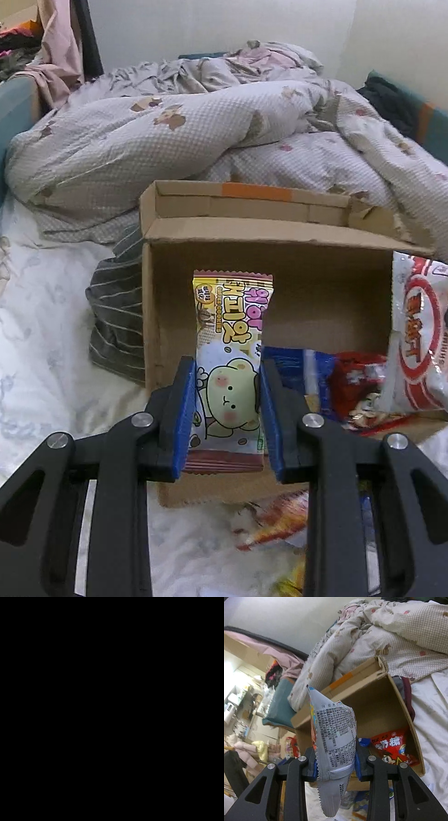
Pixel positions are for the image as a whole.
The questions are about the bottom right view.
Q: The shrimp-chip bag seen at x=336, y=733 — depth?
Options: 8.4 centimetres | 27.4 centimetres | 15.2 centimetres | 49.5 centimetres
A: 8.4 centimetres
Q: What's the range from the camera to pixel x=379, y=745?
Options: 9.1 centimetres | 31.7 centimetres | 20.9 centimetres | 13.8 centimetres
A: 20.9 centimetres
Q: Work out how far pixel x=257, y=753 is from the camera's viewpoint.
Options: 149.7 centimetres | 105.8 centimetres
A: 105.8 centimetres
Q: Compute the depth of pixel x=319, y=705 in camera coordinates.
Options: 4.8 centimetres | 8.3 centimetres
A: 8.3 centimetres
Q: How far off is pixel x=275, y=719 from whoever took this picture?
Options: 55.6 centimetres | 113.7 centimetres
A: 55.6 centimetres
